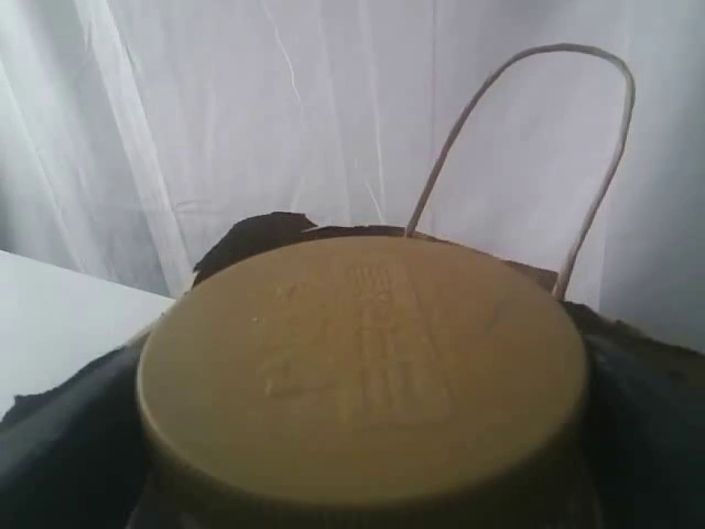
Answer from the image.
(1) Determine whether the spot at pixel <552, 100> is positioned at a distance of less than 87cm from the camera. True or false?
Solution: True
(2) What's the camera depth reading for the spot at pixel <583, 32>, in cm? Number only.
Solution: 40.3
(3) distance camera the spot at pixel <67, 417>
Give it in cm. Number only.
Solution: 9.1
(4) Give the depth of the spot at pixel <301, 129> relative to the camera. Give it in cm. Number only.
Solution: 56.8
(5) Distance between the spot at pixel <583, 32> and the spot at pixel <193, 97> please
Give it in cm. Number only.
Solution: 41.2
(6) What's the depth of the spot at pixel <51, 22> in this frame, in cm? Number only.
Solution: 67.7
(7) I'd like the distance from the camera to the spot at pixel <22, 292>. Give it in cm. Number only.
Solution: 67.4
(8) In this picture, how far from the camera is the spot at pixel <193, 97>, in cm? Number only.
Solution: 62.0
